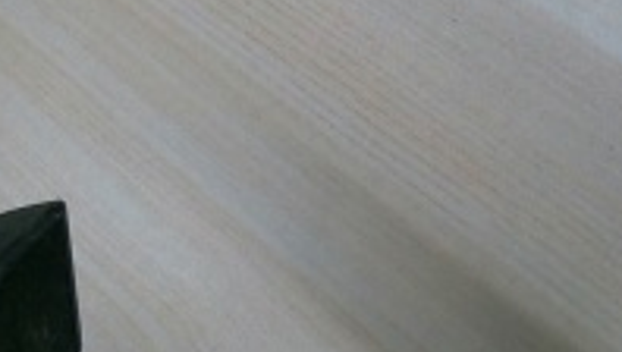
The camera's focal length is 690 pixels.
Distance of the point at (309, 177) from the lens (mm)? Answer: around 160 mm
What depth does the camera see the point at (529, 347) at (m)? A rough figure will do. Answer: around 0.14 m
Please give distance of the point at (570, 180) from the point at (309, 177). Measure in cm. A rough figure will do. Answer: around 6 cm
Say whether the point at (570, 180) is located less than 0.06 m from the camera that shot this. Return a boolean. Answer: false
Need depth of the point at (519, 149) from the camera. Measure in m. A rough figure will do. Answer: around 0.15 m
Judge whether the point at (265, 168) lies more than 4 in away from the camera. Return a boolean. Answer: true
